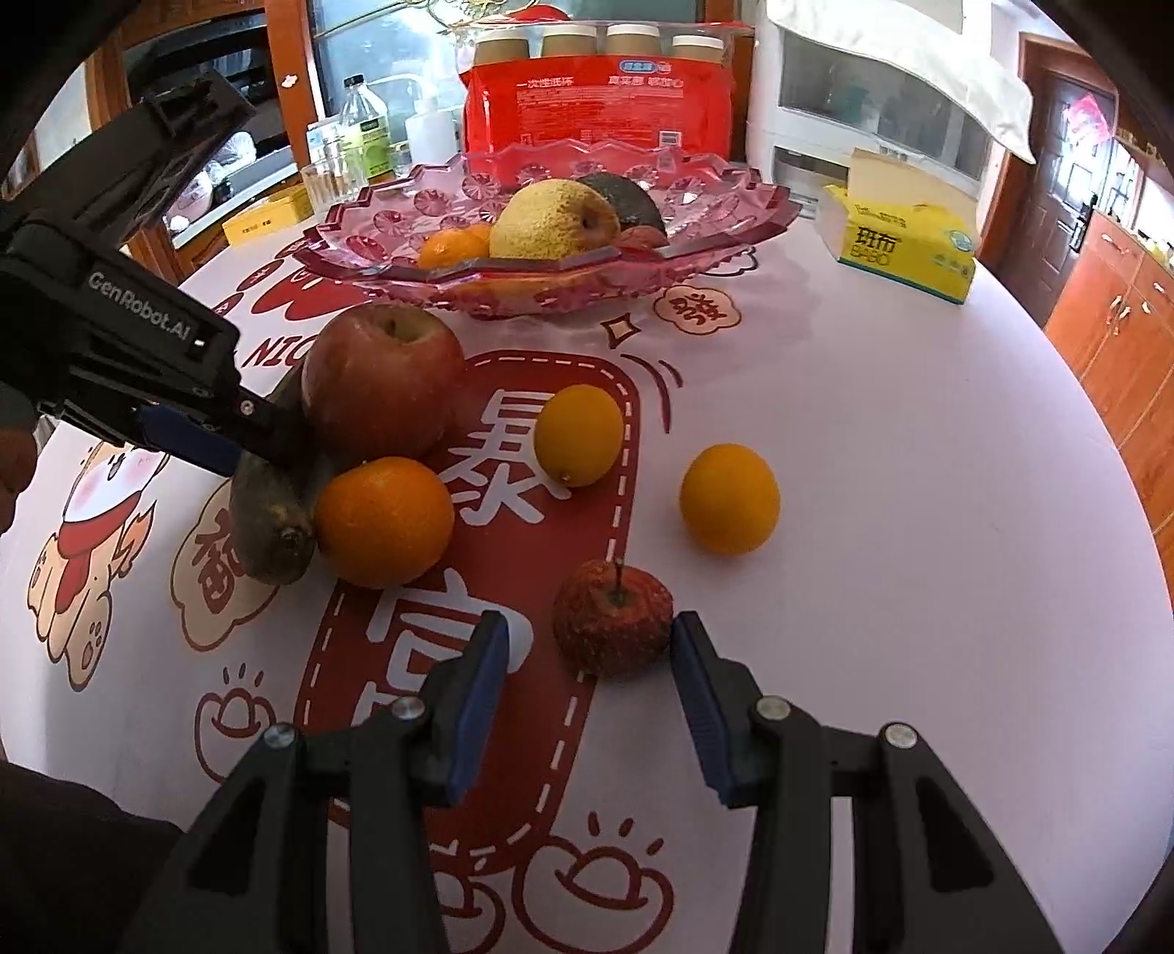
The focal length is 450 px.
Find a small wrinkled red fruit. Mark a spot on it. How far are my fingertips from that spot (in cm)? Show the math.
Where the fingertips would meet: pixel (592, 628), depth ≈ 12.9 cm
Small wrinkled red fruit: pixel (613, 621), depth ≈ 10.7 cm
Ahead = object depth - fingertip depth = 10.7 - 12.9 = -2.2 cm
Right of the fingertips ≈ 0.5 cm
Down from the fingertips ≈ -0.8 cm
Distance = sqrt(ahead^2 + right^2 + down^2) = sqrt((-2.2)^2 + 0.5^2 + (-0.8)^2) = 2.4 cm
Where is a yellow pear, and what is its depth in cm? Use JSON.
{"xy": [551, 221], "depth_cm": 17.2}
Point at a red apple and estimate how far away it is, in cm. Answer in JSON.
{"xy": [380, 387], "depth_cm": 13.1}
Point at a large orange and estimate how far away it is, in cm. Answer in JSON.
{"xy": [386, 520], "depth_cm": 11.5}
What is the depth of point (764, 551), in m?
0.14
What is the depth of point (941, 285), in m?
0.26
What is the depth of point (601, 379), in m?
0.20
